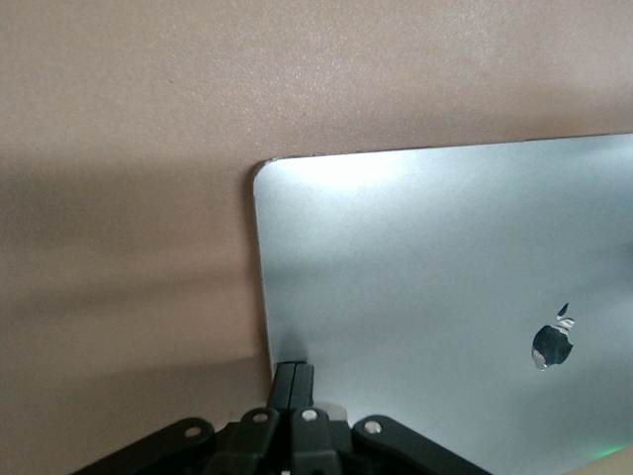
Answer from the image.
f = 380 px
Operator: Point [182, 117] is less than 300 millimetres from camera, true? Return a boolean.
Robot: true
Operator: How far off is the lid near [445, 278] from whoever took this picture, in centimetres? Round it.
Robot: Its depth is about 17 centimetres.
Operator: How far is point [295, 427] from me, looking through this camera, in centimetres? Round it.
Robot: Approximately 11 centimetres.
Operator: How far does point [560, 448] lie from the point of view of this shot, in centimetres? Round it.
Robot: Depth: 24 centimetres.
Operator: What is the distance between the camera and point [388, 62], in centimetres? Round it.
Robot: It's 15 centimetres away.
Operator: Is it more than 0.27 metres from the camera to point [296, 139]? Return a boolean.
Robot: false
